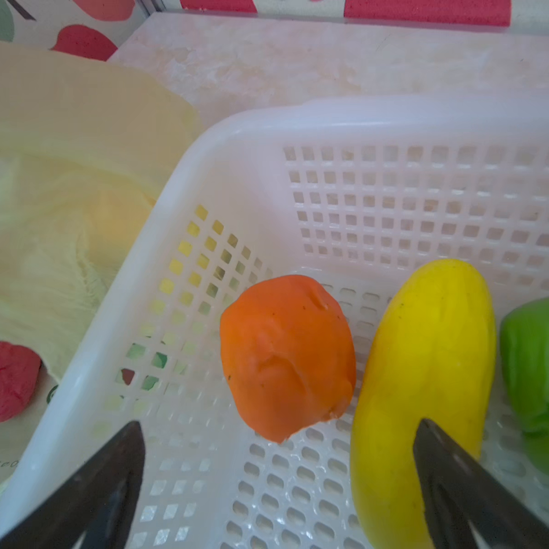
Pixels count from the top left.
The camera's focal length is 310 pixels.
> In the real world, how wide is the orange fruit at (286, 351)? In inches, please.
2.4 in
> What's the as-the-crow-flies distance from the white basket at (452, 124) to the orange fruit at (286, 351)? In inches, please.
4.4 in
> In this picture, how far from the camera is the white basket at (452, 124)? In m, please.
0.128 m
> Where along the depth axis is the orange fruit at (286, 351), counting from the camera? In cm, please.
12.7 cm
